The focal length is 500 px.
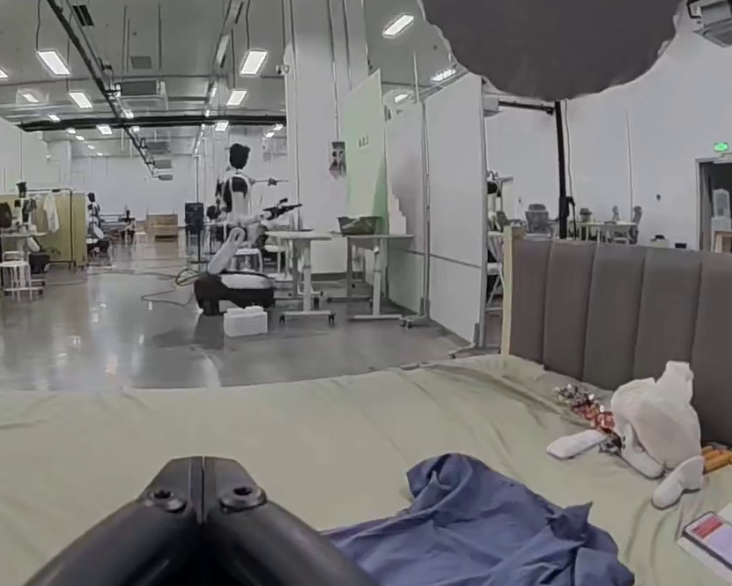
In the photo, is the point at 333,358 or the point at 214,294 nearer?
the point at 333,358

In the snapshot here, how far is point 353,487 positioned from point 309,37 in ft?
21.848

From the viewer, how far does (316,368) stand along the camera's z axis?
301.7 centimetres

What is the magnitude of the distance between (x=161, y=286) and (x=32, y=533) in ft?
19.041

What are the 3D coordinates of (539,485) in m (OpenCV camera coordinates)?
(0.305, 0.315, 0.791)

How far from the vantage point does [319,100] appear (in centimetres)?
632.3

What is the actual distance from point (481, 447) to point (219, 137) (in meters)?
7.723

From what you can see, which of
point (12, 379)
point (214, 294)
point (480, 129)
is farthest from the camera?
point (214, 294)

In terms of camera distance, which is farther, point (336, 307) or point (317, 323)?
point (336, 307)

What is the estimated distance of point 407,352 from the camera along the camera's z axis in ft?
11.203

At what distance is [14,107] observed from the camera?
6.247 meters

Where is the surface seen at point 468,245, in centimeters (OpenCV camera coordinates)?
(68.5, -30.0, 331.6)

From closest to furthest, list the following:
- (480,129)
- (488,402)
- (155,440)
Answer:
(155,440)
(488,402)
(480,129)

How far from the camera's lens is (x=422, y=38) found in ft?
28.110

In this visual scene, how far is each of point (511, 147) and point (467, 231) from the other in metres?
8.181

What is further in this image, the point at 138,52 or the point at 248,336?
the point at 138,52

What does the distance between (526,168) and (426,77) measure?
3.113 metres

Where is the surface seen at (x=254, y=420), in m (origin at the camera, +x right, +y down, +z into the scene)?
(-0.226, 0.273, 1.023)

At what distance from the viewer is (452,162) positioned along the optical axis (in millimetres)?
3441

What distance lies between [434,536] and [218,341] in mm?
3126

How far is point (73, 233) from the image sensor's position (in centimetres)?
659.1

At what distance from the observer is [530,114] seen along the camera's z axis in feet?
35.035

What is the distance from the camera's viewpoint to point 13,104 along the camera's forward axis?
20.453ft
